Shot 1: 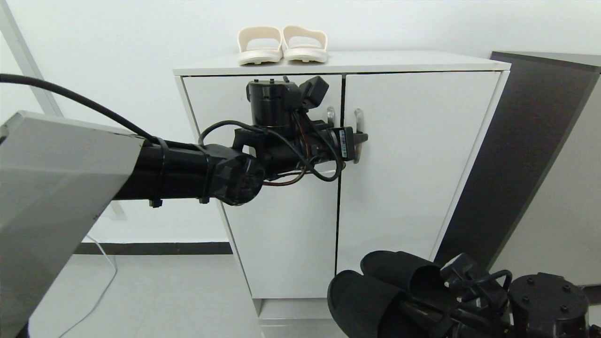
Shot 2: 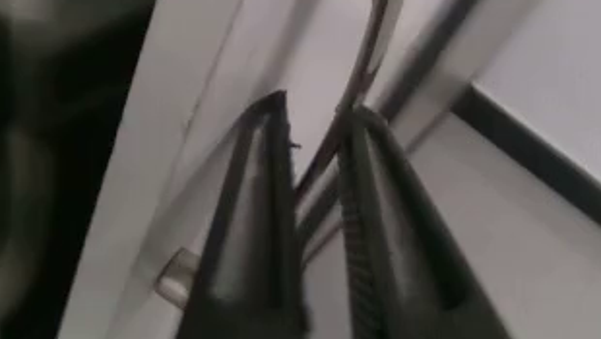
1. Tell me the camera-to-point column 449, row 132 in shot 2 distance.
approximately 50.2 inches
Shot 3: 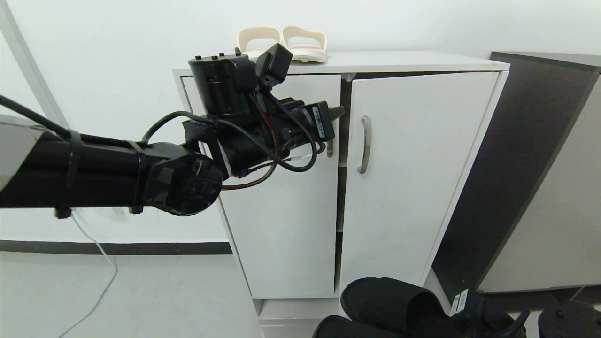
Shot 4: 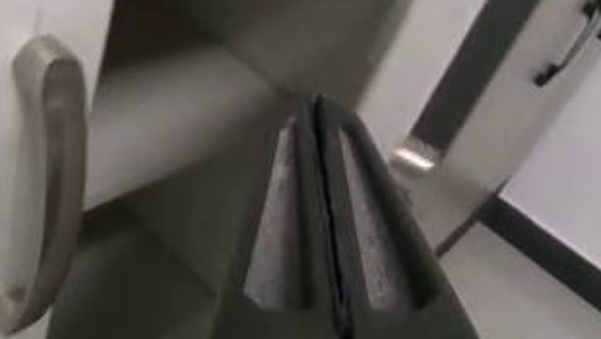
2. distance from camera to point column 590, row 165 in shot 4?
approximately 47.0 inches
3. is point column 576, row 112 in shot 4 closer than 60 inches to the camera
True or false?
true
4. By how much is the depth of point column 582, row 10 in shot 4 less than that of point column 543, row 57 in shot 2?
18.6 inches
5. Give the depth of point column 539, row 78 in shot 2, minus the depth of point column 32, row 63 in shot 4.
40.6 inches
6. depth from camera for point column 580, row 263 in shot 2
approximately 46.5 inches
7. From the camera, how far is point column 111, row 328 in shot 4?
approximately 22.0 inches
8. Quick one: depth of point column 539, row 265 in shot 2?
approximately 45.4 inches
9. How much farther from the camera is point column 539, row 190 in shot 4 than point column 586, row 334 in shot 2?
6.5 inches
